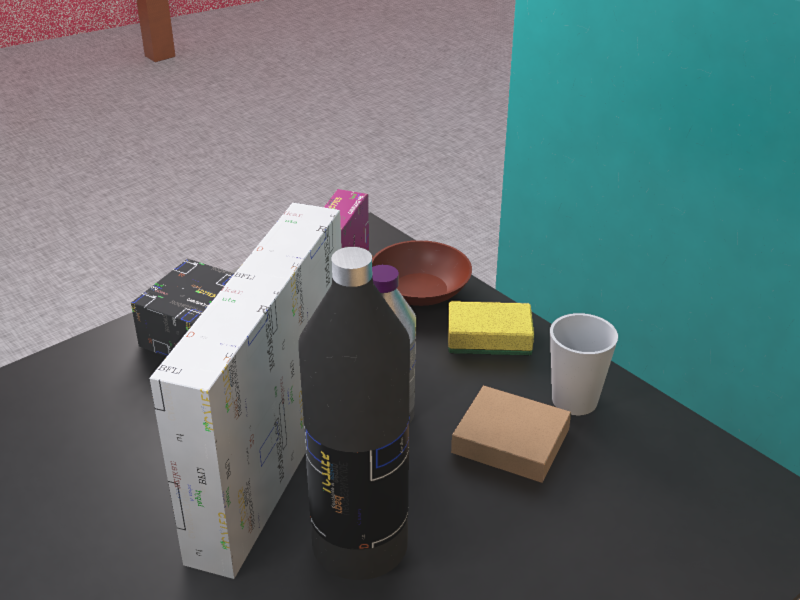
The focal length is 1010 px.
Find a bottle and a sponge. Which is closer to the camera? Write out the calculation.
Bottle: at (356, 423), depth ~ 78.8 cm
Sponge: at (490, 328), depth ~ 114.7 cm
Comparison: 78.8 < 114.7
Closer to the camera: bottle
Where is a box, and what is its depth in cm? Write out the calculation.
Pixel: (243, 392)
Opposite edges: (201, 569), (256, 247)
Size in pixels = sqrt((256 - 201)**2 + (569 - 247)**2) = 327 px
Physical size ~ 29.2 cm
Distance from the camera = focal length * physical size / size in pixels = 1010 * 29.2 / 327 = 90.2 cm
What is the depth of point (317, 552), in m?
0.904
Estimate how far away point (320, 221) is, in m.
0.973
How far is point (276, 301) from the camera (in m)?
0.872
